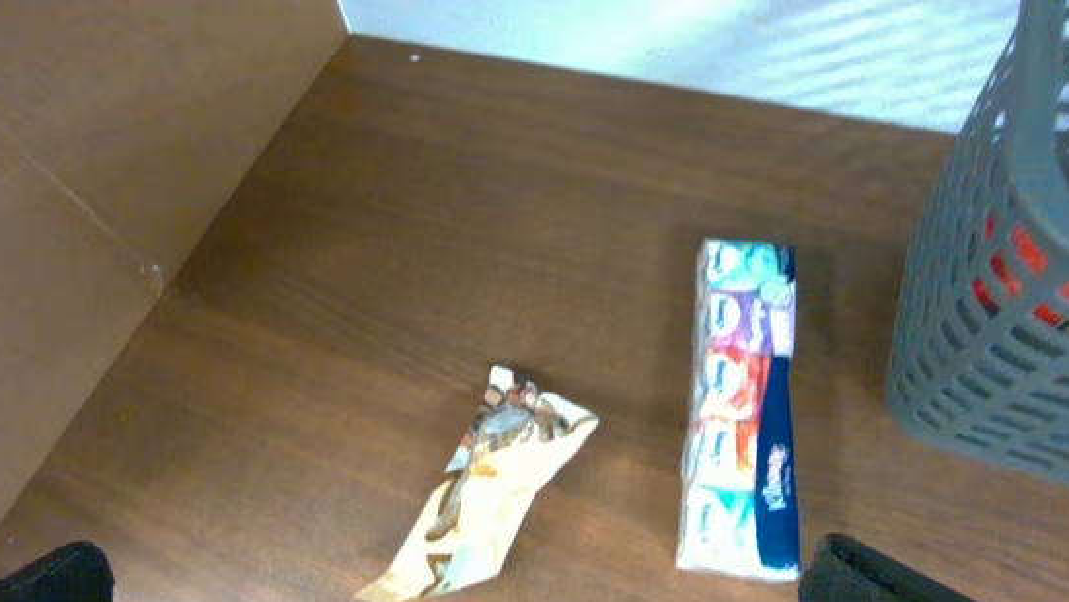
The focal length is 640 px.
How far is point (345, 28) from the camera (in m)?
0.820
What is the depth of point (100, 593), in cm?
9.5
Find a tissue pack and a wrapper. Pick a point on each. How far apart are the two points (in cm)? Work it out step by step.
Tissue pack: pixel (740, 410), depth ≈ 46.0 cm
Wrapper: pixel (481, 488), depth ≈ 47.2 cm
Difference across the image ≈ 19.8 cm
Depth difference = 47.2 − 46.0 = 1.2 cm
Total distance = √(difference across the image² + depth difference²) = √(19.8² + 1.2²) = 19.8 cm
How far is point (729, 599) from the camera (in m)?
0.459
